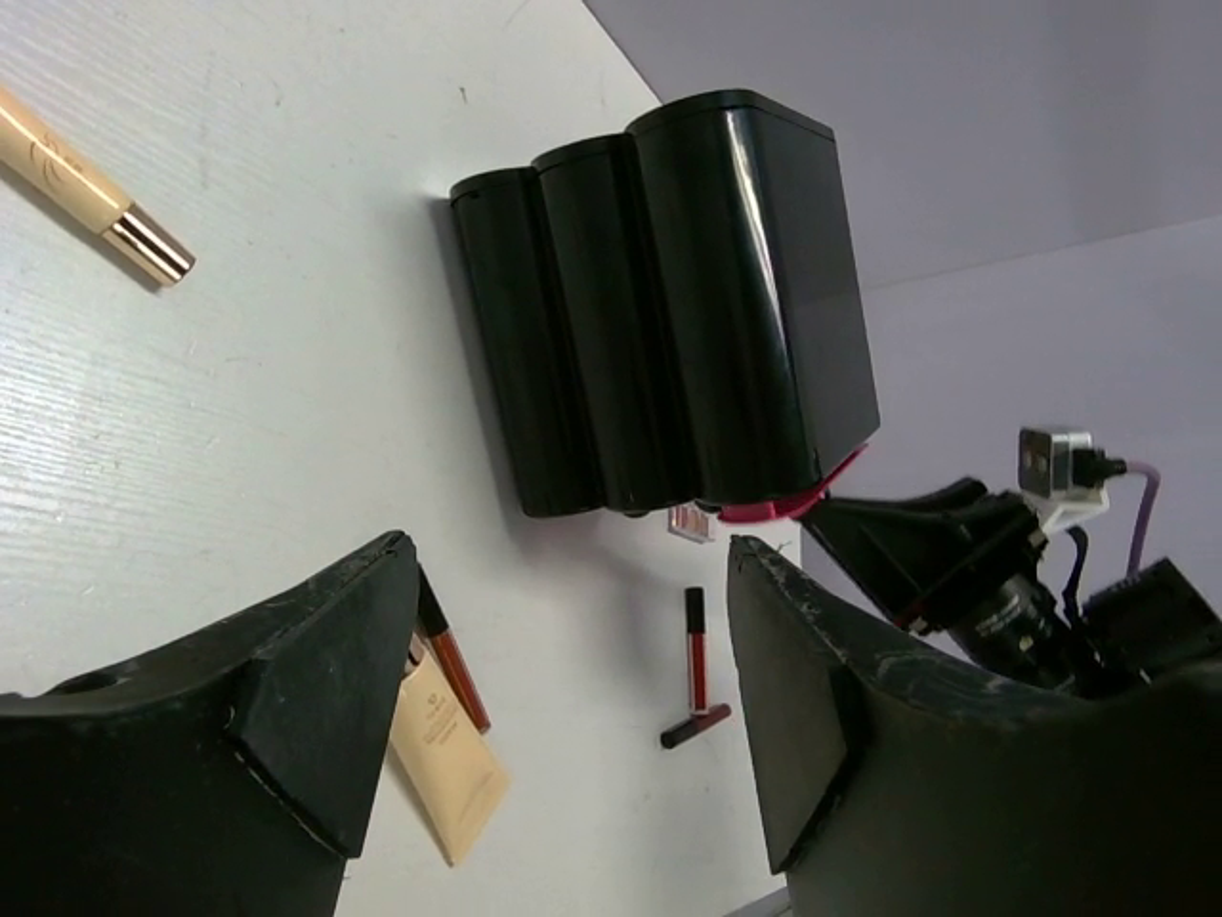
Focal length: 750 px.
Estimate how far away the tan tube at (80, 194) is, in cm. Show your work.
Physical span ≈ 1.7 cm
Edge pixels: (67, 210), (99, 173)
Span in pixels = √((99 − 67)² + (210 − 173)²) = 49 px
Depth = focal length × physical span ÷ span in pixels = 750 × 1.7 ÷ 49 = 26.0 cm
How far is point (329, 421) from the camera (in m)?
0.355
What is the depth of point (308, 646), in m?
0.095
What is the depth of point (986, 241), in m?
0.853
